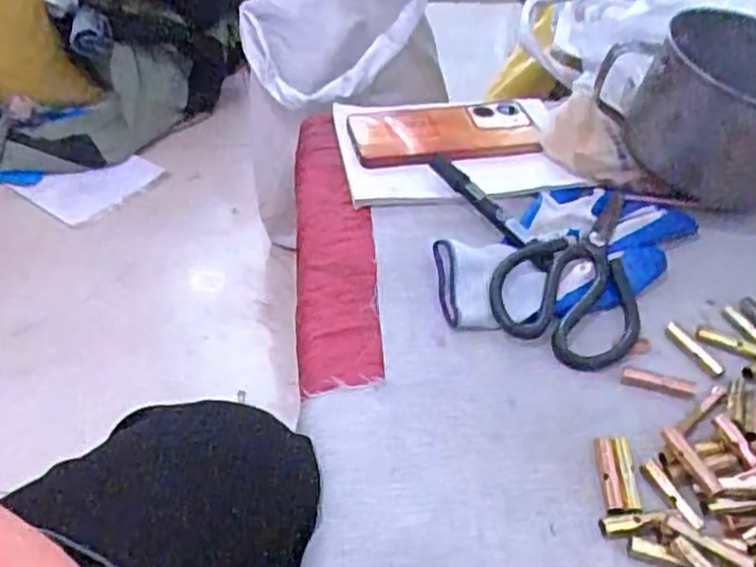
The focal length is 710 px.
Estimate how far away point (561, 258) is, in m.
0.489
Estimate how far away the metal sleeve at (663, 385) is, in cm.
43.4
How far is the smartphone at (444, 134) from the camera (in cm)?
61.6
